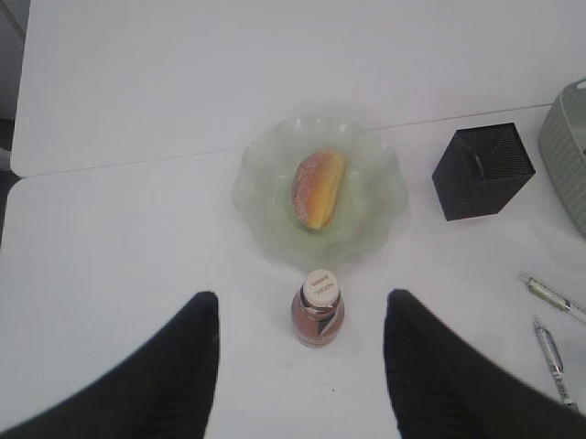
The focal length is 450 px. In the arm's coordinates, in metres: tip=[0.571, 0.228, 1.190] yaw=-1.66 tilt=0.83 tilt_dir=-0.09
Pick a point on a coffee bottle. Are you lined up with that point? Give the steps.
Coffee bottle: at (319, 308)
Spot straight below the gripper: (294, 405)
Offset right in the image: about 0.021 m
Offset up in the image: about 0.073 m
Image right, in the arm's axes = (cos(yaw), sin(yaw)) = (cos(-1.66), sin(-1.66)) = (-0.089, -0.996)
Image up, in the arm's axes = (-sin(yaw), cos(yaw)) = (0.996, -0.089)
Move = offset right * image right + offset up * image up = 0.021 * (-0.089, -0.996) + 0.073 * (0.996, -0.089) = (0.071, -0.027) m
New position = tip + move = (0.571, 0.228) + (0.071, -0.027) = (0.642, 0.201) m
Length of the move = sqrt(0.071^2 + (-0.027)^2) = 0.076 m
Lined up (within 0.02 m)? 0.076 >= 0.02, so no
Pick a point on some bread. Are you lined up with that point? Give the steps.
Bread: at (319, 187)
Spot straight below the gripper: (294, 405)
Offset right in the image: about 0.028 m
Offset up in the image: about 0.244 m
Image right, in the arm's axes = (cos(yaw), sin(yaw)) = (cos(-1.66), sin(-1.66)) = (-0.089, -0.996)
Image up, in the arm's axes = (-sin(yaw), cos(yaw)) = (0.996, -0.089)
Move = offset right * image right + offset up * image up = 0.028 * (-0.089, -0.996) + 0.244 * (0.996, -0.089) = (0.241, -0.050) m
New position = tip + move = (0.571, 0.228) + (0.241, -0.050) = (0.812, 0.178) m
Length of the move = sqrt(0.241^2 + (-0.050)^2) = 0.246 m
Lined up (within 0.02 m)? 0.246 >= 0.02, so no
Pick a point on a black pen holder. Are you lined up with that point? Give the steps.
Black pen holder: at (482, 172)
Spot straight below the gripper: (294, 405)
Offset right in the image: about 0.210 m
Offset up in the image: about 0.238 m
Image right, in the arm's axes = (cos(yaw), sin(yaw)) = (cos(-1.66), sin(-1.66)) = (-0.089, -0.996)
Image up, in the arm's axes = (-sin(yaw), cos(yaw)) = (0.996, -0.089)
Move = offset right * image right + offset up * image up = 0.210 * (-0.089, -0.996) + 0.238 * (0.996, -0.089) = (0.218, -0.230) m
New position = tip + move = (0.571, 0.228) + (0.218, -0.230) = (0.789, -0.002) m
Length of the move = sqrt(0.218^2 + (-0.230)^2) = 0.317 m
Lined up (within 0.02 m)? 0.317 >= 0.02, so no
